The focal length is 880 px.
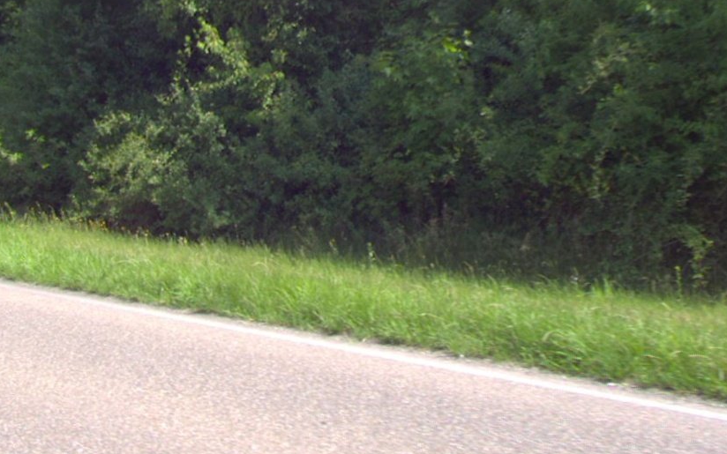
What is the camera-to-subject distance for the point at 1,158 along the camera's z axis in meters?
13.8

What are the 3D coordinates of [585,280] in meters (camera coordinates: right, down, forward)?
(2.21, 0.50, 9.65)

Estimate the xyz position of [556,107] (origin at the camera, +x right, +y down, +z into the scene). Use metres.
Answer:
(2.43, -1.51, 11.83)

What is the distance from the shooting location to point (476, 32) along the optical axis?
12.8 meters

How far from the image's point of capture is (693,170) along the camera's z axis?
946cm

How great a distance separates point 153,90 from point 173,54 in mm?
1090

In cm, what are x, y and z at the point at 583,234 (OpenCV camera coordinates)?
(232, 6, 1012)

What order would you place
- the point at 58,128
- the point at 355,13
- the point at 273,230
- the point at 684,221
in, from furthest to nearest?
the point at 58,128
the point at 355,13
the point at 273,230
the point at 684,221

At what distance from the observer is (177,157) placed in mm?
12292

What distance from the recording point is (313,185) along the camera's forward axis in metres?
11.8

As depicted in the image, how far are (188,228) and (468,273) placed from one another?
4.01m

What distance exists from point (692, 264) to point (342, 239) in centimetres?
391

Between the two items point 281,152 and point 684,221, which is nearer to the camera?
point 684,221

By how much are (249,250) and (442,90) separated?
3.18m

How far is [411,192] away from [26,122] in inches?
292

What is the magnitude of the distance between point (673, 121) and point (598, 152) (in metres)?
1.32

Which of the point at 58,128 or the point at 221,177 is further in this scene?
the point at 58,128

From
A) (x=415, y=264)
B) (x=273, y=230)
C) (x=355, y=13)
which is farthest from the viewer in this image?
(x=355, y=13)

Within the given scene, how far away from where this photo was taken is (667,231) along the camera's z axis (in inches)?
381

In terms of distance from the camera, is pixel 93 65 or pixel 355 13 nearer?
pixel 355 13

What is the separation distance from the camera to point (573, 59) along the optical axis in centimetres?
1089

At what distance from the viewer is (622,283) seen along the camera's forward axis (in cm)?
944

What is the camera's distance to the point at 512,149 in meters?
10.4
